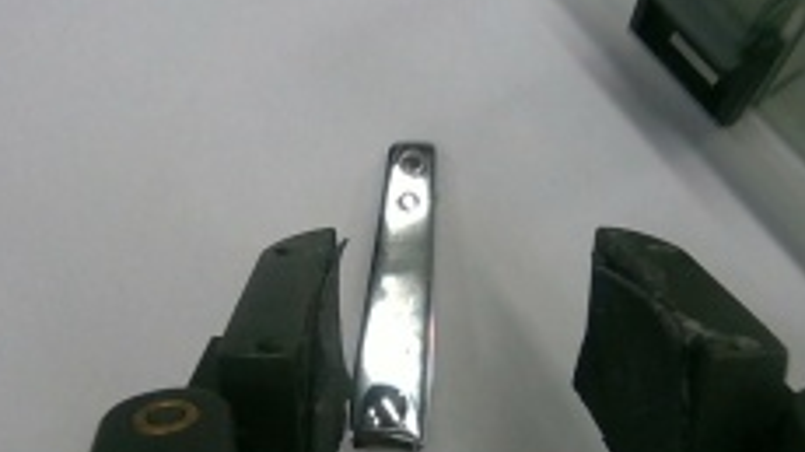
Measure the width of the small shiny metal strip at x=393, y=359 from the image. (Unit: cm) 1 cm
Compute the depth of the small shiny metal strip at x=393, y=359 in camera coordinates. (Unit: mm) 128 mm
